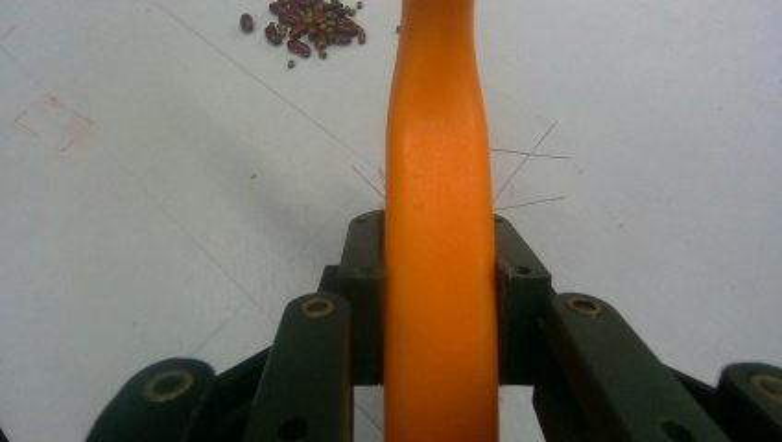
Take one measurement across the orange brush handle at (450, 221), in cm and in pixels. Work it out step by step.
Actual size ~ 2.2 cm
Opposite edges: (386, 221), (493, 221)
Size in pixels = 493 - 386 = 107 px
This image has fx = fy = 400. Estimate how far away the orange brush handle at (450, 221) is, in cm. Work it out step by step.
Depth = focal length * actual size / size in pixels = 400 * 2.2 / 107 = 8.2 cm
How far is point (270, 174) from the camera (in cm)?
21.9
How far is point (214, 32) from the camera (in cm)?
26.3
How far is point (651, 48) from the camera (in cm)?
25.0
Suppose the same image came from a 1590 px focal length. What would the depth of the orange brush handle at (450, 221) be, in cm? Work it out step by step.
Depth = focal length * actual size / size in pixels = 1590 * 2.2 / 107 = 32.7 cm
